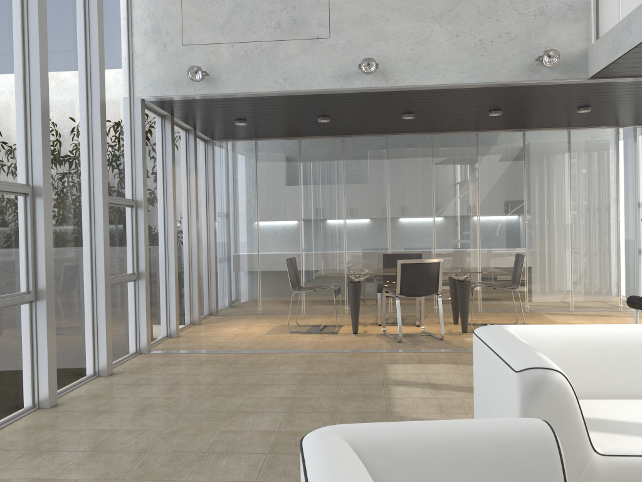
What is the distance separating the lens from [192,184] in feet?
25.1

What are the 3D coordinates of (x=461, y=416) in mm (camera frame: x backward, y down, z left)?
(-3682, 1160, -932)

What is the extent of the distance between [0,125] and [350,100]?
3.56 meters

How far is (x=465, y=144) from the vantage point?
8292mm

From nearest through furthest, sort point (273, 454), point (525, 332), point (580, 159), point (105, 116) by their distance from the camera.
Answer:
point (525, 332) < point (273, 454) < point (105, 116) < point (580, 159)

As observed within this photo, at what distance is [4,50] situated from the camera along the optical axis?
379cm

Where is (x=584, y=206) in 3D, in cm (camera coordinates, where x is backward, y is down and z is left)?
(-817, -51, -387)

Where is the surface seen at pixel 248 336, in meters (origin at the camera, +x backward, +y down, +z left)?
(-6.73, 1.16, 0.88)

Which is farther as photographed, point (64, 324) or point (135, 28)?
point (135, 28)

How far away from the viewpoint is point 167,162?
22.1ft

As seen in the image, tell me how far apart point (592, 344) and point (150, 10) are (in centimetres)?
523

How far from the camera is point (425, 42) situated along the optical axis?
18.3 ft

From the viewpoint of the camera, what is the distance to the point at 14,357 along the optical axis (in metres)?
3.83

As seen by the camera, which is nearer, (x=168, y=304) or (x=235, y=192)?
(x=168, y=304)

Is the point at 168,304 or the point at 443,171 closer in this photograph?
the point at 168,304

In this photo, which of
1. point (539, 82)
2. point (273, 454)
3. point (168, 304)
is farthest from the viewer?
point (168, 304)

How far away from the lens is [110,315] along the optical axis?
504 cm

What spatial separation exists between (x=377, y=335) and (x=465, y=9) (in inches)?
145

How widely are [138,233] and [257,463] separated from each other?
3504mm

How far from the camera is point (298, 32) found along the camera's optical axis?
5687 millimetres

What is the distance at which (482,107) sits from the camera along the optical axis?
21.8 feet

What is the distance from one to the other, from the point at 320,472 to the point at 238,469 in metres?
1.89

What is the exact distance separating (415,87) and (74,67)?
318cm
